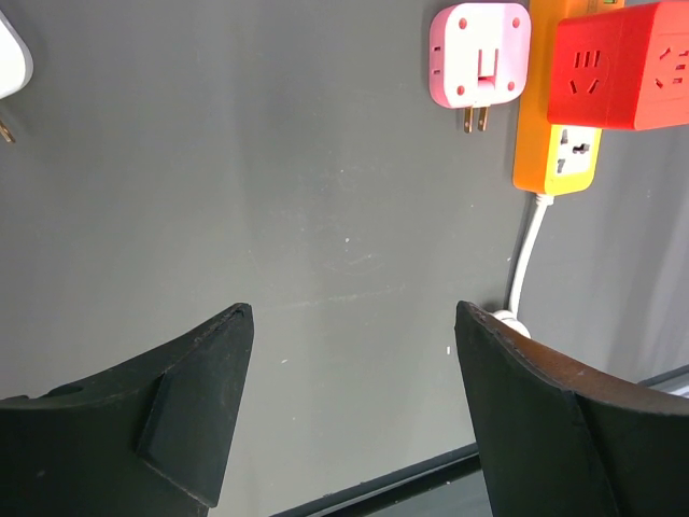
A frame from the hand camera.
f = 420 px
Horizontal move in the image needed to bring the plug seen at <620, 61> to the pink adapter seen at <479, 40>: left.
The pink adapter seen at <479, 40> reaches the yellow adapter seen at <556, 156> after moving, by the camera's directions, 6.3 centimeters to the right, 6.0 centimeters down and 3.7 centimeters forward.
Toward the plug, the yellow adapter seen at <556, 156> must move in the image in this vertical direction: up.
